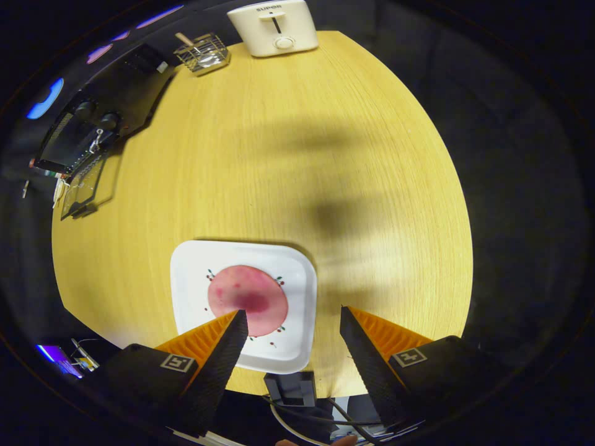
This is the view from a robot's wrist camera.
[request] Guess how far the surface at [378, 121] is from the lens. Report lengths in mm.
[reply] 185
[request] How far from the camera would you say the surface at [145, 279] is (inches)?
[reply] 7.7
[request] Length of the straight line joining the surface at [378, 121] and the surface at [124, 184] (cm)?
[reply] 36.7
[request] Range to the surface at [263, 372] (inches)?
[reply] 6.3
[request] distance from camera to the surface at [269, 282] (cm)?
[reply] 17.2
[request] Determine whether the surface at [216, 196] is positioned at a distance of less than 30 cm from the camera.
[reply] Yes
